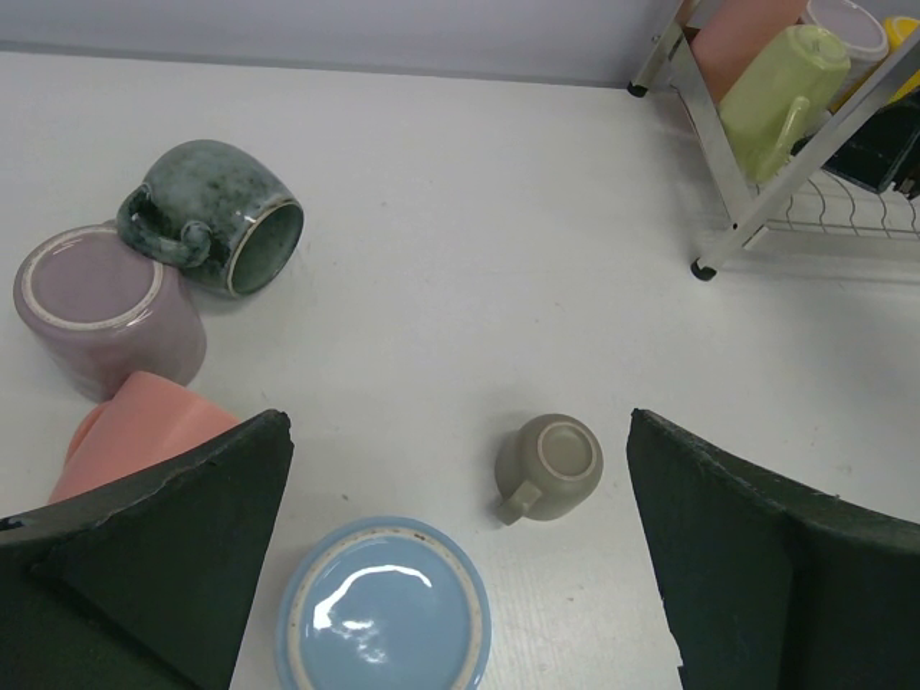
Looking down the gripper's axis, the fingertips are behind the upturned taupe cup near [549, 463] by 91 millimeters.
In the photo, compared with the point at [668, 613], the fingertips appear higher.
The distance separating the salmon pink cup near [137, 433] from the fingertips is 214 millimeters.
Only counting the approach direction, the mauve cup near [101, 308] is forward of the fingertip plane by 129 millimeters.
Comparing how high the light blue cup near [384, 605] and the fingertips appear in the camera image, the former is lower.
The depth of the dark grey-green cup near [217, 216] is 346 millimeters.
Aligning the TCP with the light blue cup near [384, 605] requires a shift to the left.
